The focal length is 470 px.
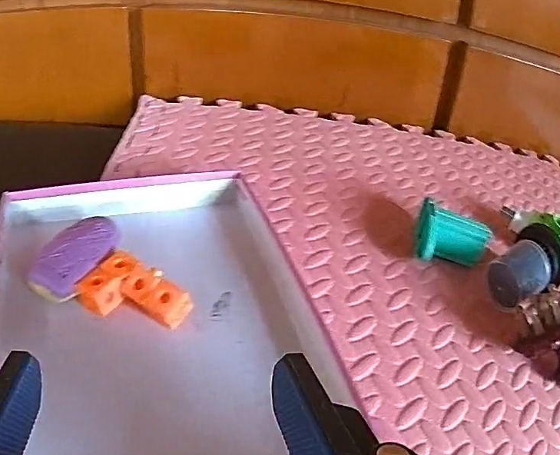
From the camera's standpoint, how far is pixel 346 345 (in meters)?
0.29

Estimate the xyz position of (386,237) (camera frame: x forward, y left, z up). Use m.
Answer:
(0.389, -0.090, -0.008)

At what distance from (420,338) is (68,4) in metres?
0.50

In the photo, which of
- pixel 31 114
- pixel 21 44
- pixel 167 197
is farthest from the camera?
pixel 31 114

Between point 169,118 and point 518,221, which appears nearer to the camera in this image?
point 518,221

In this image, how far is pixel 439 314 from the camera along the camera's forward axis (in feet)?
1.08

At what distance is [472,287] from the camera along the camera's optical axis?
35.7cm

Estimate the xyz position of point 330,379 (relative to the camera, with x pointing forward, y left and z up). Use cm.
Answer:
(25.1, -3.1, -8.2)

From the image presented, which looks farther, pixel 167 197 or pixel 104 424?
pixel 167 197

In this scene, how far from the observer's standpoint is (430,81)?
0.54 meters

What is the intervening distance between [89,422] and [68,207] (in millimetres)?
172

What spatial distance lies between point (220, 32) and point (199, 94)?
8.2cm

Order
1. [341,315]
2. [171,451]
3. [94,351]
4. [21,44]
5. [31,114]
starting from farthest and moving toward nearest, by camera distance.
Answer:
[31,114] → [21,44] → [341,315] → [94,351] → [171,451]

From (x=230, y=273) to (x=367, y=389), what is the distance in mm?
120

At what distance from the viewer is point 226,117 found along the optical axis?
0.51 meters

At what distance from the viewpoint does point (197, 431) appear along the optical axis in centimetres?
22.6

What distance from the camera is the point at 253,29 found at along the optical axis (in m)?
0.50

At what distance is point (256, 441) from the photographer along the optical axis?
0.23 m

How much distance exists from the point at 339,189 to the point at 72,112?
0.35 m

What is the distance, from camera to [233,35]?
0.50 meters

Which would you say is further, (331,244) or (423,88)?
(423,88)

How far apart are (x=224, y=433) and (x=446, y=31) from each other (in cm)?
48.4

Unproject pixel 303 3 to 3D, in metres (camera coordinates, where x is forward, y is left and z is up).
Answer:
(0.482, -0.037, 0.244)
